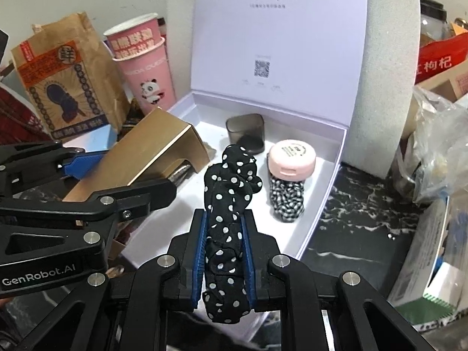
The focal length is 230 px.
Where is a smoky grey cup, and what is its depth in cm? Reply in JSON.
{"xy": [246, 131], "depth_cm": 26.9}
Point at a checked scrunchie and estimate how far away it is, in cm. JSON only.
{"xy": [286, 199], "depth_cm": 21.7}
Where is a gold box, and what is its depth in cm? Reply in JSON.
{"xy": [153, 154], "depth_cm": 13.2}
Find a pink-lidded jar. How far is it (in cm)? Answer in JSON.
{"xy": [292, 159], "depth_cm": 21.6}
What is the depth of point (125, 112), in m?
0.426
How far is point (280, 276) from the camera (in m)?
0.072
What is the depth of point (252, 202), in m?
0.246
